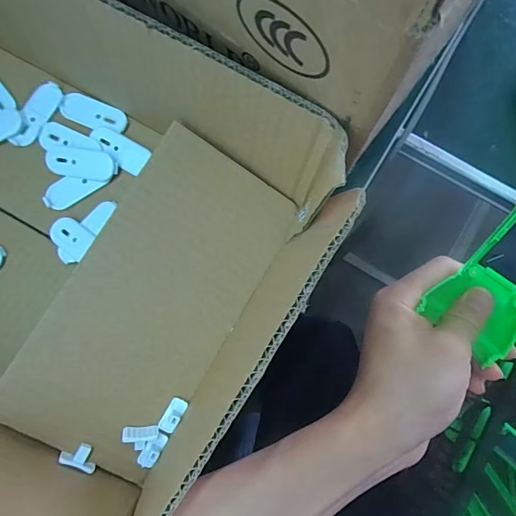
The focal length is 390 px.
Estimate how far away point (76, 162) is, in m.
0.263
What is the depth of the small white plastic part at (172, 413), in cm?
23.2
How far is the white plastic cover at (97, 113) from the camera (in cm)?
27.3
